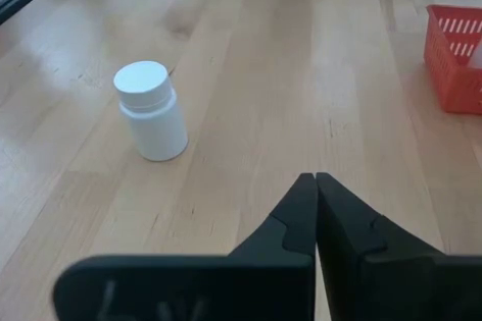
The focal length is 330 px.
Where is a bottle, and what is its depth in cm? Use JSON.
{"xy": [149, 105], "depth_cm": 22.8}
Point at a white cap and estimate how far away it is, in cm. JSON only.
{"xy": [142, 83], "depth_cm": 22.4}
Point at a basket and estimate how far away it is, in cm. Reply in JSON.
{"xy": [476, 91], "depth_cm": 28.7}
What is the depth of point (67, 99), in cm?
31.3
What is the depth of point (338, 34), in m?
0.407
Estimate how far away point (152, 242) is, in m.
0.222
